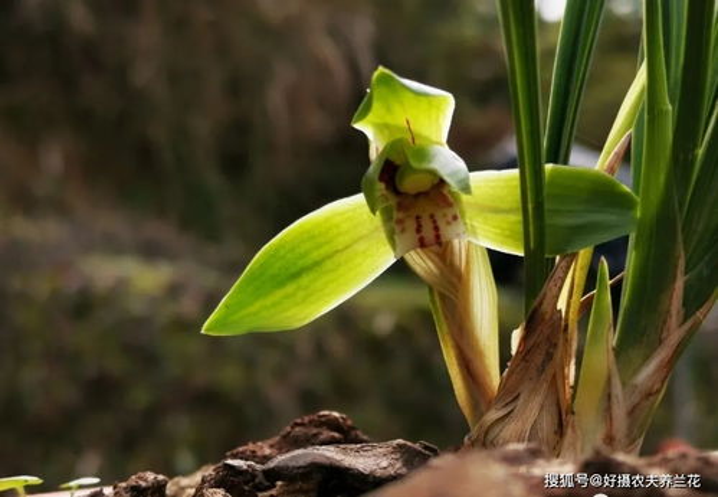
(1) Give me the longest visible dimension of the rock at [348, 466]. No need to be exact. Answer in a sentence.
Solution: I'd guess 23 millimeters.
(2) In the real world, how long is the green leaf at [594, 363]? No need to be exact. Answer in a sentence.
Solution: That's around 26 millimeters.
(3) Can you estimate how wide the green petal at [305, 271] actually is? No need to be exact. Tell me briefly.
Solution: 12 millimeters
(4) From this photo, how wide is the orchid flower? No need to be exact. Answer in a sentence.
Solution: I'd estimate 60 millimeters.
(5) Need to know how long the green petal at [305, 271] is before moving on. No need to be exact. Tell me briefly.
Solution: 28 millimeters.
